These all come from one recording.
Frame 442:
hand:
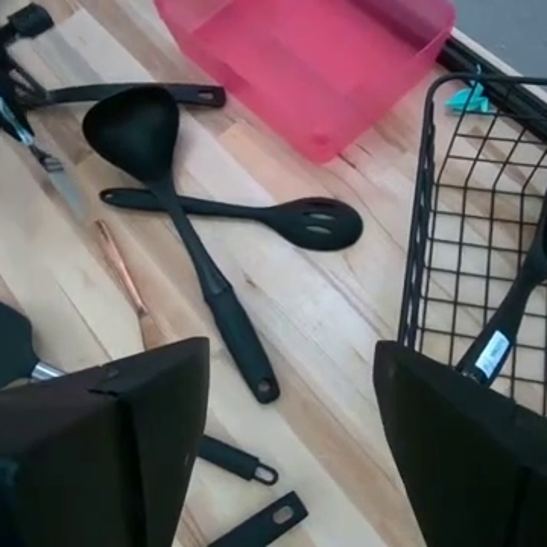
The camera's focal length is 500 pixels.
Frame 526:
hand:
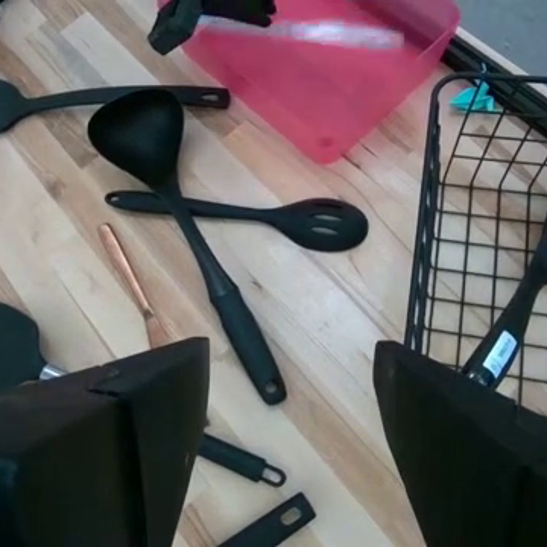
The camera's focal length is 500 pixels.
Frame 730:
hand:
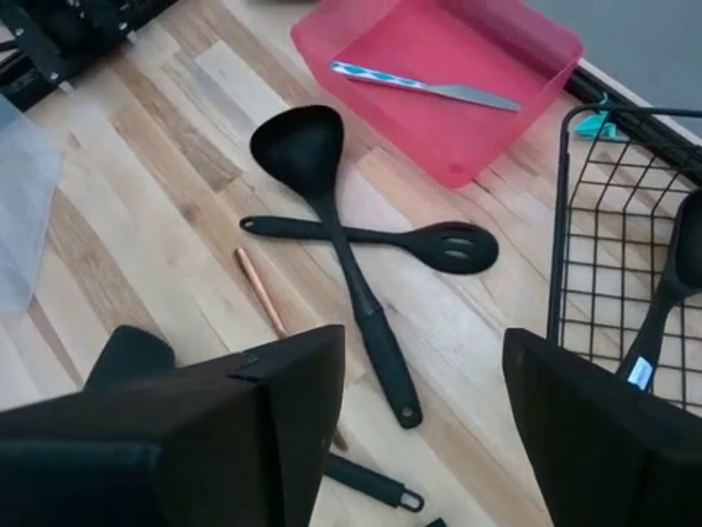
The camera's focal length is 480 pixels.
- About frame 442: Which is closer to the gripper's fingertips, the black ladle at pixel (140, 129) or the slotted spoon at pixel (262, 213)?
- The slotted spoon
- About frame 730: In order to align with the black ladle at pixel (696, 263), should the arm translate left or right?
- Right
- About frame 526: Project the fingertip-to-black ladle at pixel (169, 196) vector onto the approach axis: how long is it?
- 39.1cm
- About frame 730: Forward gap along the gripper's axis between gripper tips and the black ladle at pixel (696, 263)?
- 28.1cm
